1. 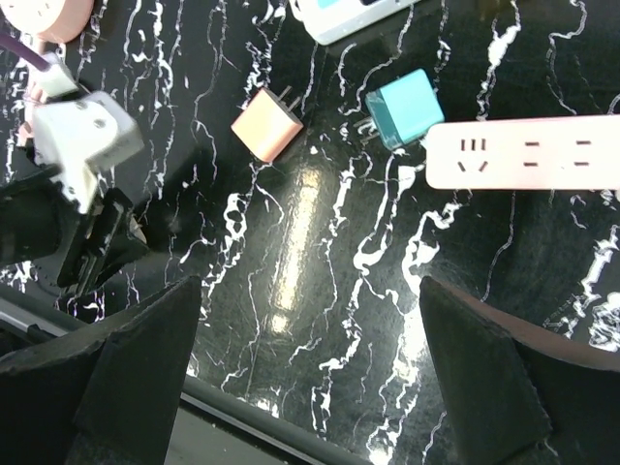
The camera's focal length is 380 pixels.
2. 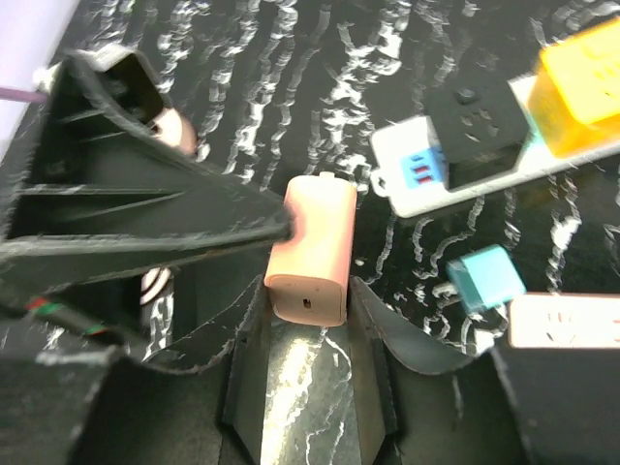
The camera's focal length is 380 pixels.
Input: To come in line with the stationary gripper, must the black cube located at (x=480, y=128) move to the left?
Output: yep
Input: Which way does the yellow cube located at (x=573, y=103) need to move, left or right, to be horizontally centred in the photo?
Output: left
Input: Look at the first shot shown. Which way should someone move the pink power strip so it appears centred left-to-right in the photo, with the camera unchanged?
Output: left
